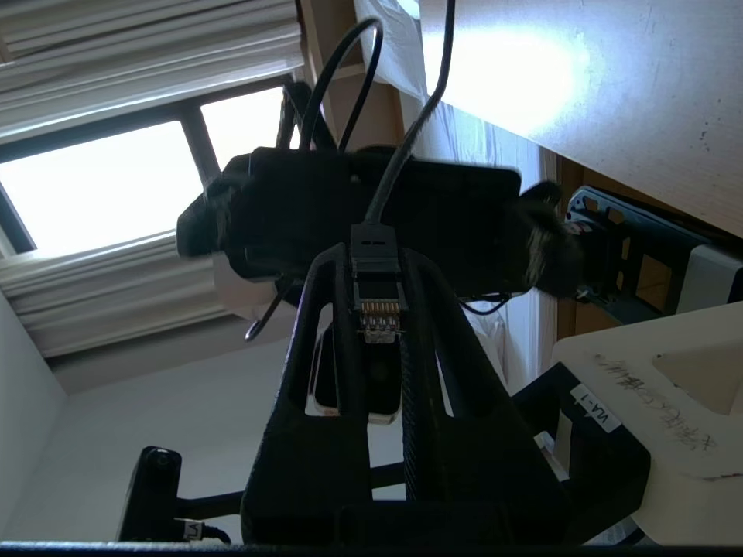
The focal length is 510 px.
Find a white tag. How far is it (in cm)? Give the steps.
Pixel: (599, 412)
Edges: (574, 387), (614, 428)
Apparent size = √((614 − 574)² + (428 − 387)²) = 57 px
Real size ≈ 3.4 cm
Depth = focal length × real size / apparent size = 510 × 3.4 / 57 = 30.4 cm
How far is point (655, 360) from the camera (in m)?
0.332
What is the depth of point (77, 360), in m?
2.876
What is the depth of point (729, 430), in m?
0.269
